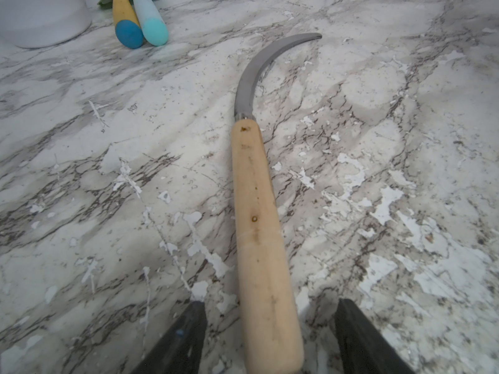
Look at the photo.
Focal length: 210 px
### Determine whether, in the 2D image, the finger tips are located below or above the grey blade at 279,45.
below

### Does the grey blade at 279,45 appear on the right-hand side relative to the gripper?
yes

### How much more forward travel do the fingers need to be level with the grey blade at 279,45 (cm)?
about 19 cm

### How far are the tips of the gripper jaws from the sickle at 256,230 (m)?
about 0.03 m

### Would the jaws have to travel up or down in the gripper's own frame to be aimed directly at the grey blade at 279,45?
up

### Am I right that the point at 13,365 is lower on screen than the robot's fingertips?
yes

